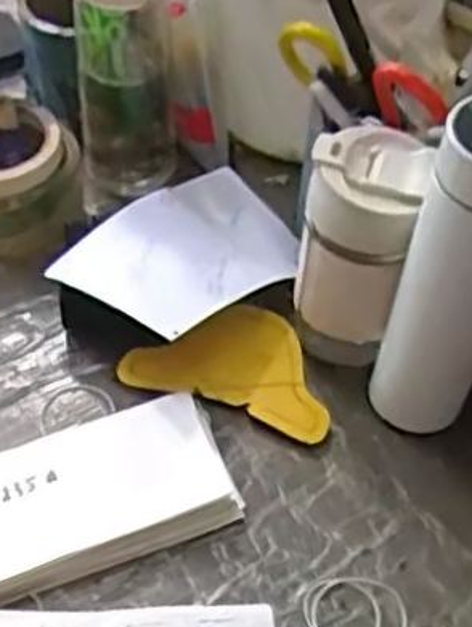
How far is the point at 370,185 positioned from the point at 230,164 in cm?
22.9

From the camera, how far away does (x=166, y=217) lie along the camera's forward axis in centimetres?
66.6

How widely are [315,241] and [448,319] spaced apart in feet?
0.33

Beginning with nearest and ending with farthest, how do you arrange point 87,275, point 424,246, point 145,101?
1. point 424,246
2. point 87,275
3. point 145,101

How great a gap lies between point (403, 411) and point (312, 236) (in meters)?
0.13

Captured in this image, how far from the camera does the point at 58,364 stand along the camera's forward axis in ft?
2.08

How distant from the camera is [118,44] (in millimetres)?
714

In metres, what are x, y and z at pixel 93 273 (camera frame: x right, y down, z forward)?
(-0.094, -0.026, 0.602)

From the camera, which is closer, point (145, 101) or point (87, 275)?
point (87, 275)

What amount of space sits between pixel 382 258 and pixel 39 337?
0.25 meters

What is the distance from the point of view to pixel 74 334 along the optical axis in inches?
25.23

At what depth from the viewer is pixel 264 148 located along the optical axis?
30.89 inches

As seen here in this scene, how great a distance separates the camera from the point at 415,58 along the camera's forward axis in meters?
0.64

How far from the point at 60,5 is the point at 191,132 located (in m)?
0.14

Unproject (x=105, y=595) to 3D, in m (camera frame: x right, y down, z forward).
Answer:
(-0.078, 0.169, 0.528)

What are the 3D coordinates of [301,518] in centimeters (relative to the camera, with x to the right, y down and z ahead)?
(4.1, 13.0, 56.5)

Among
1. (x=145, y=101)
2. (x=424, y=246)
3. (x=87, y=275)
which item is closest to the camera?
(x=424, y=246)

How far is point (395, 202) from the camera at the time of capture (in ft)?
1.76

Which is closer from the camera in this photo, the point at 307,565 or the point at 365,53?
the point at 307,565

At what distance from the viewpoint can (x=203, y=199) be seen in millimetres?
699

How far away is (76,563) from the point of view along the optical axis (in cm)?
52.3

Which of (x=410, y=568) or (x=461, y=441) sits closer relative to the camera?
(x=410, y=568)

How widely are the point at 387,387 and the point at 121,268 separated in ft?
0.63
